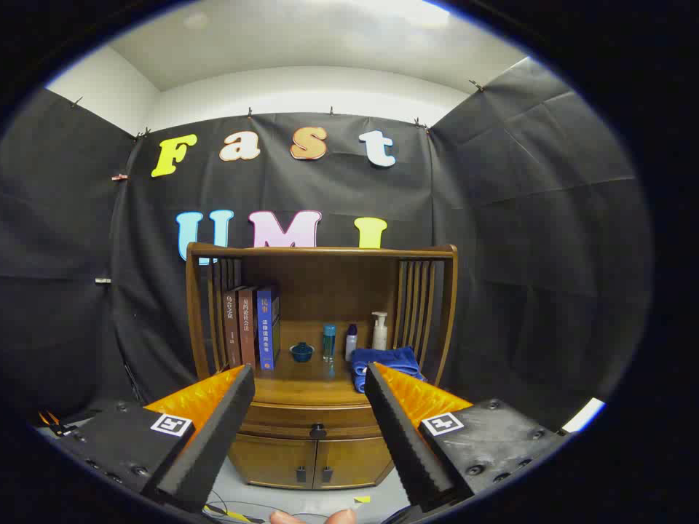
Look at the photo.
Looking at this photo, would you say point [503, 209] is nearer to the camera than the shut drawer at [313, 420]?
no
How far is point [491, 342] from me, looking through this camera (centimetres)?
94.2 centimetres
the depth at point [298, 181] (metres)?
1.136 metres
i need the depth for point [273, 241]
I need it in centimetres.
109.2 centimetres
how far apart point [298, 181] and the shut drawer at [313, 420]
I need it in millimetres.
1151 millimetres
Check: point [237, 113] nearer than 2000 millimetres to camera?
yes
